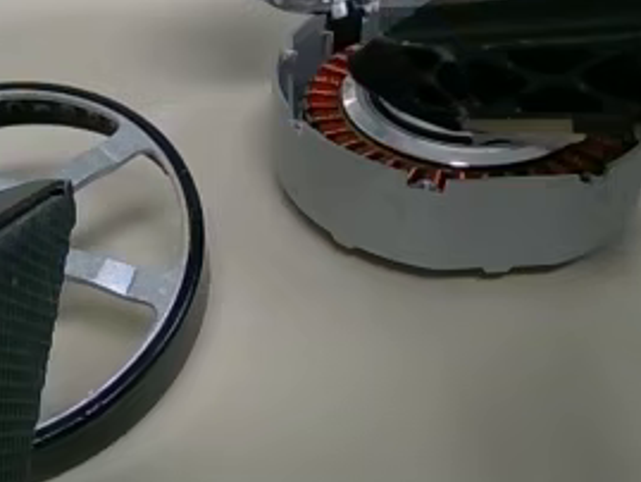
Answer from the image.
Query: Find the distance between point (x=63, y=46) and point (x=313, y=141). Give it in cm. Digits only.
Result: 11.5
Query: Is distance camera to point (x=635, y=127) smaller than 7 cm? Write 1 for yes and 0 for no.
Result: 0
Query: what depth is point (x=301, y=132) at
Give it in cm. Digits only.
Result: 21.1
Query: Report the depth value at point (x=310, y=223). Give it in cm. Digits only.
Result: 22.6
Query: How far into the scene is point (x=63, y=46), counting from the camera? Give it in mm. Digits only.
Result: 284
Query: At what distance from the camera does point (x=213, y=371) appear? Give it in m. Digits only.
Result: 0.192
